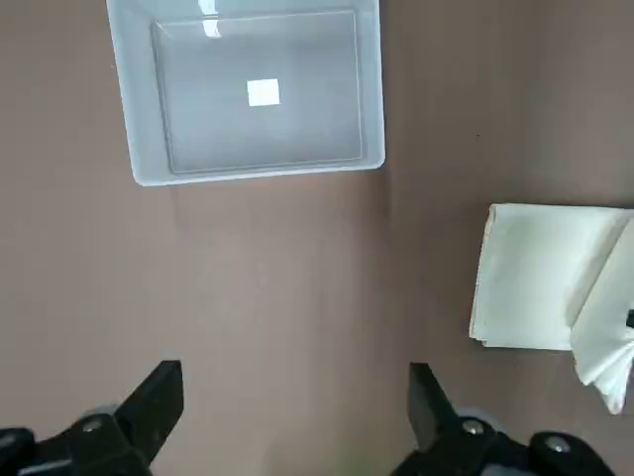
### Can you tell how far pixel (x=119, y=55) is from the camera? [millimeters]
465 mm.

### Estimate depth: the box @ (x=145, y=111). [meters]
0.521 m.

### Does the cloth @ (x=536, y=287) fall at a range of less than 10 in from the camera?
Nope.

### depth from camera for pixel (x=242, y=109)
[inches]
22.5 in.

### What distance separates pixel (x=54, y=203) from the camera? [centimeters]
58.8 cm.

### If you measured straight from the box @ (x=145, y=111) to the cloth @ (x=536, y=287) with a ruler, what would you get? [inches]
25.6 in.

